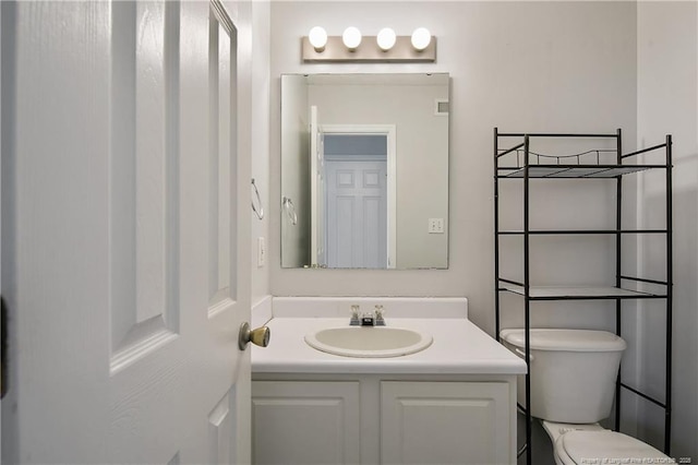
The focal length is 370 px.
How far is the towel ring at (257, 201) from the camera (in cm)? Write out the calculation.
Edge pixels: (252, 177), (261, 220)
Real size ≈ 16.7 cm
Size in the image = √((261 − 252)² + (220 − 177)²) = 44 px
Distance = focal length × real size ÷ size in the image = 370 × 16.7 ÷ 44 = 140.4 cm
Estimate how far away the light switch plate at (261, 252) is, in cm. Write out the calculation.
Edge pixels: (262, 236), (261, 267)
Real size ≈ 12.3 cm
Size in the image = √((262 − 261)² + (267 − 236)²) = 31 px
Distance = focal length × real size ÷ size in the image = 370 × 12.3 ÷ 31 = 146.8 cm
